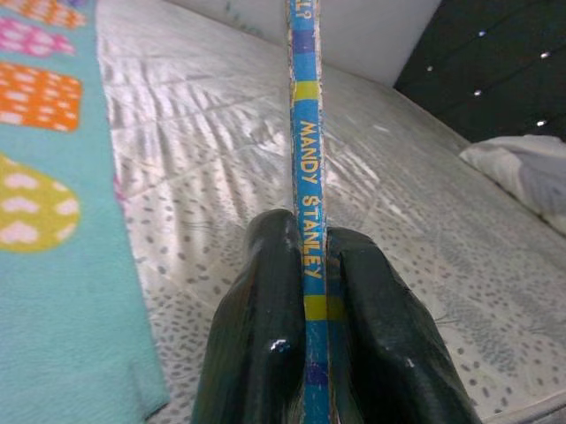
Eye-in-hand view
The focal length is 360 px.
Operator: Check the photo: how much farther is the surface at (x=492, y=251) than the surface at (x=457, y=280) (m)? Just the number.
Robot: 0.120
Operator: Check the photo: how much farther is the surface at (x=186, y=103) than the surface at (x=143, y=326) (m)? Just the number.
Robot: 0.317
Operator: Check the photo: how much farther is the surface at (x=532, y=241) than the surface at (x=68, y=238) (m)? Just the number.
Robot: 0.440
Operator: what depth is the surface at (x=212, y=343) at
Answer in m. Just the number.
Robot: 0.063
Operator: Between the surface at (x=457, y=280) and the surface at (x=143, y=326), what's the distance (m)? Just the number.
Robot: 0.361
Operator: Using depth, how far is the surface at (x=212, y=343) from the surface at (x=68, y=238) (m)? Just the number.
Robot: 0.227
